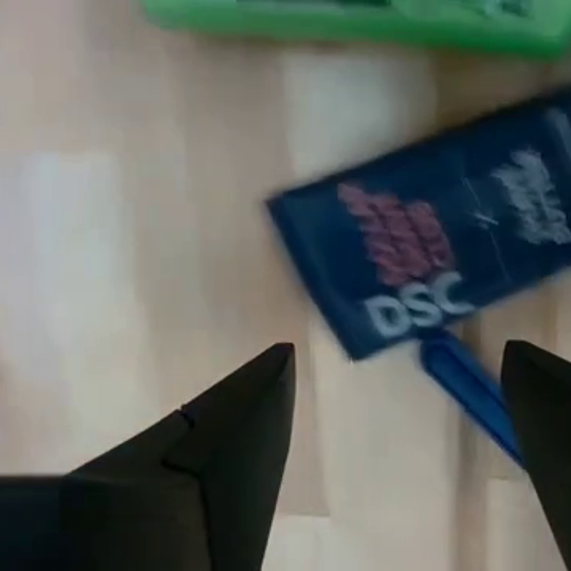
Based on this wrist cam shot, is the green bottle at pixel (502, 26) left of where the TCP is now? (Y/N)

N

